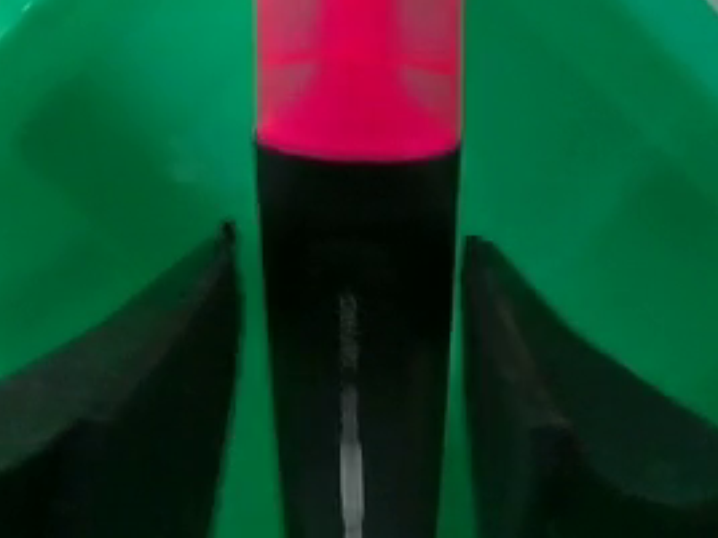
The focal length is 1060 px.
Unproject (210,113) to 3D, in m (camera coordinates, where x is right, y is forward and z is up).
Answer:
(-0.031, 0.218, 0.032)

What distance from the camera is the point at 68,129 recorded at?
0.717ft

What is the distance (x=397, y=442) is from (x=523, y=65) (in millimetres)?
95

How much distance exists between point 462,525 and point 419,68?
0.139m

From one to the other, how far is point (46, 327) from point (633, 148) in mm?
121

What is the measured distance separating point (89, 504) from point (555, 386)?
0.040 metres

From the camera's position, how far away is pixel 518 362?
10.0 cm

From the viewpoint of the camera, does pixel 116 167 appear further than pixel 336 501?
Yes

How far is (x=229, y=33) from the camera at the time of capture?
21.4 cm

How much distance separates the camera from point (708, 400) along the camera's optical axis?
0.749 ft

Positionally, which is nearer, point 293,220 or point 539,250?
point 293,220

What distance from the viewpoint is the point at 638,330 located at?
22.8 cm

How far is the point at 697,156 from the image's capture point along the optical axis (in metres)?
0.213

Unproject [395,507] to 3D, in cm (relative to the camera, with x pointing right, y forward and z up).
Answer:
(0.5, 15.7, -3.4)

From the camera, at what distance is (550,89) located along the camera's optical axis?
0.215 metres

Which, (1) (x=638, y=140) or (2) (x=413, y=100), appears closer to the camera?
(2) (x=413, y=100)

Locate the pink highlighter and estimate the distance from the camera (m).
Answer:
[360,274], 0.140 m

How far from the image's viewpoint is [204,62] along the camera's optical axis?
0.706 feet
